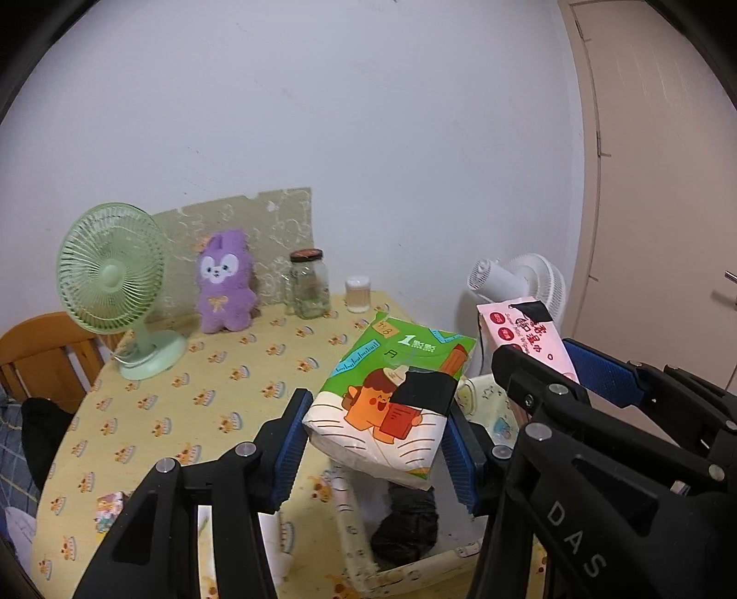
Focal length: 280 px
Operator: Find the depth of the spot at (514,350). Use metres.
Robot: 0.111 metres
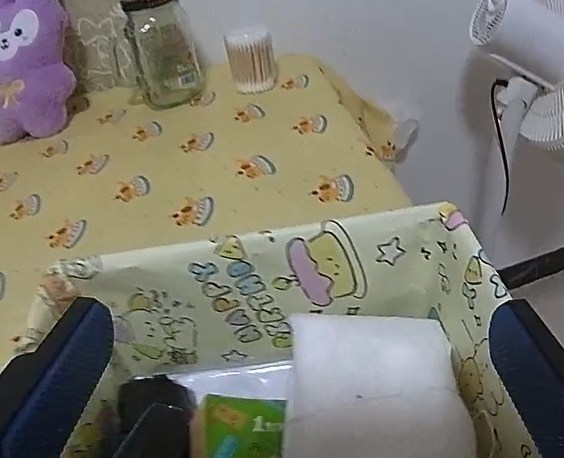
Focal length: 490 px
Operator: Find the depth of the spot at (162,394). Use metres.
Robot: 0.233 metres
